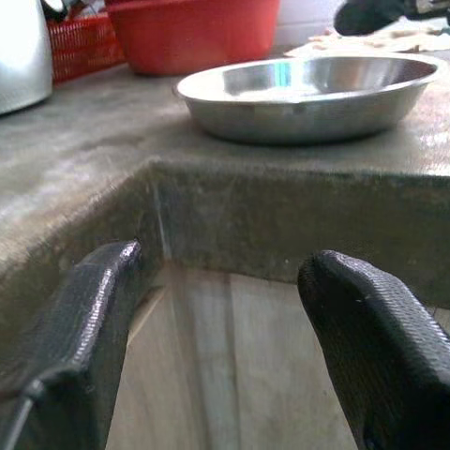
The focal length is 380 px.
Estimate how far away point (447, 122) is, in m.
0.238
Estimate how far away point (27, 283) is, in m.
0.150
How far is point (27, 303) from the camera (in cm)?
15.1
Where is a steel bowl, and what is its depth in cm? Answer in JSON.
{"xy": [316, 86], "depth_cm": 31.0}
